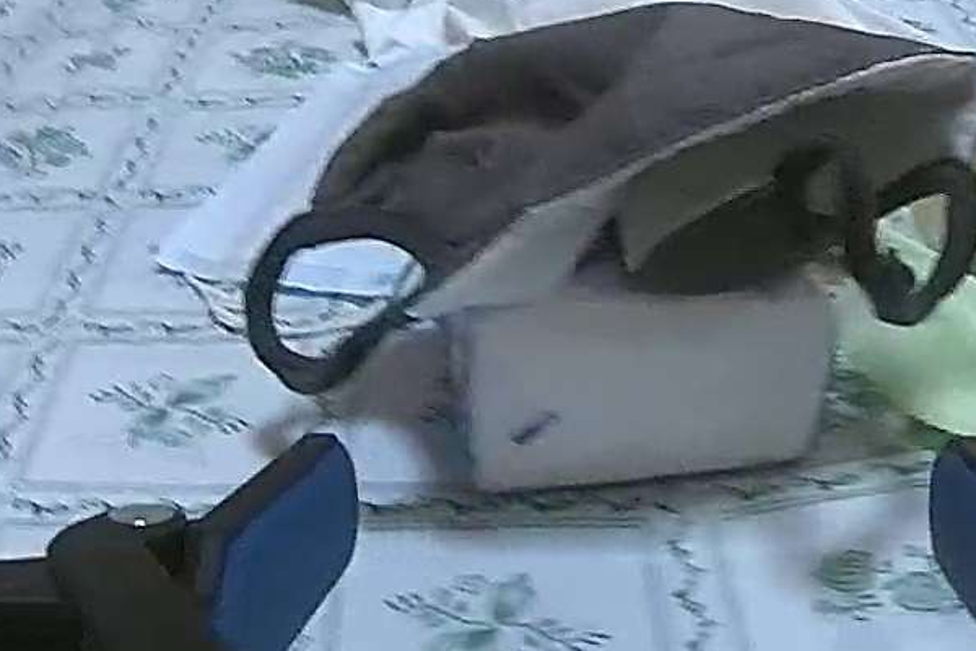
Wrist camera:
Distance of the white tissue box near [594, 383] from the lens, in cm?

About 30.0cm

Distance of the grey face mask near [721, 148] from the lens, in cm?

About 26.9cm

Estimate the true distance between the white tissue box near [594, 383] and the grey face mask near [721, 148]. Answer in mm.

About 72mm

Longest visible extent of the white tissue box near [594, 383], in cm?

About 9.6cm

